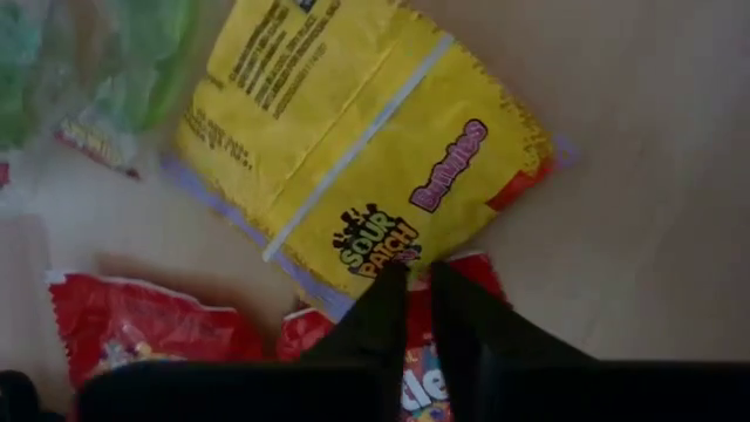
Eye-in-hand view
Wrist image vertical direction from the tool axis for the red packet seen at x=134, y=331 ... Down.
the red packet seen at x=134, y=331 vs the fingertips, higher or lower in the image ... Lower.
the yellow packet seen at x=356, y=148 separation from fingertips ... 4.3 centimetres.
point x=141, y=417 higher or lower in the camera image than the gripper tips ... Lower.
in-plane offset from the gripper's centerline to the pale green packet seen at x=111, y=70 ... Left: 8.0 centimetres / up: 5.7 centimetres.
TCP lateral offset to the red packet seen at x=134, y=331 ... Left: 9.4 centimetres.
